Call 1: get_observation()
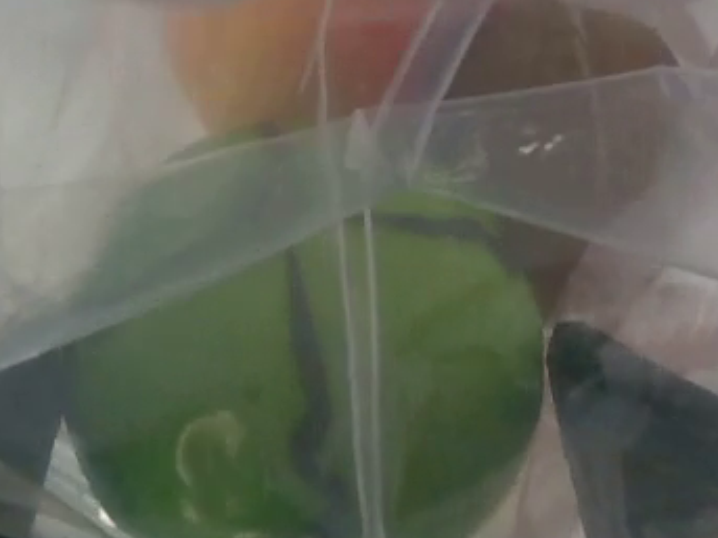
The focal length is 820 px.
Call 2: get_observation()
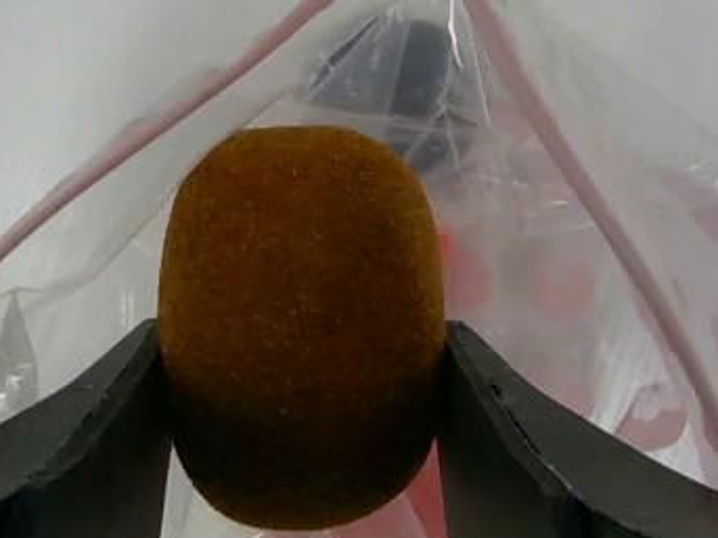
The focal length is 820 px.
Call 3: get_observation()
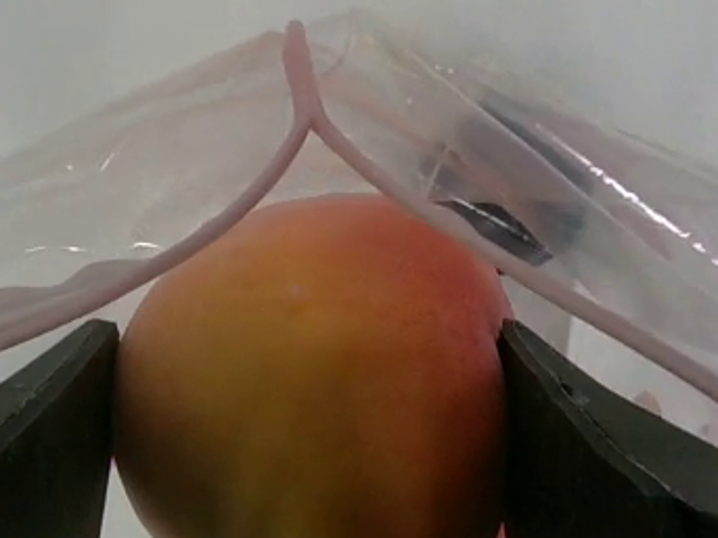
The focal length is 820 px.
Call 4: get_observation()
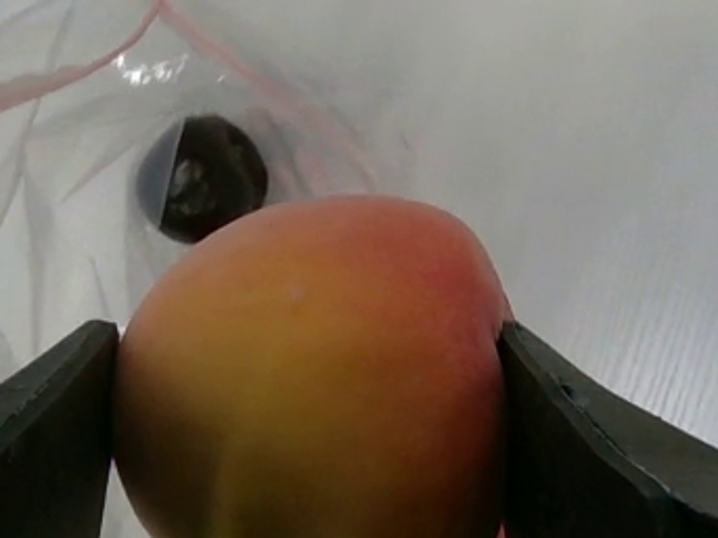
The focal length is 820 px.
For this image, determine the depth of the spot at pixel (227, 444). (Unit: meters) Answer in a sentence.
The estimated depth of the spot at pixel (227, 444) from the camera is 0.119 m.
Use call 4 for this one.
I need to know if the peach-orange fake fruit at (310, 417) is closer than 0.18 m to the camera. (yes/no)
Yes
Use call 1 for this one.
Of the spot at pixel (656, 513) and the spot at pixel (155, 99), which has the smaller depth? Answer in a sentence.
Comparing the spot at pixel (656, 513) with the spot at pixel (155, 99), the nearer to the camera is the spot at pixel (656, 513).
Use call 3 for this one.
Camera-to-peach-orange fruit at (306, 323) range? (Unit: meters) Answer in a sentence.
Along the camera's viewing axis, the peach-orange fruit at (306, 323) is 0.123 m out.
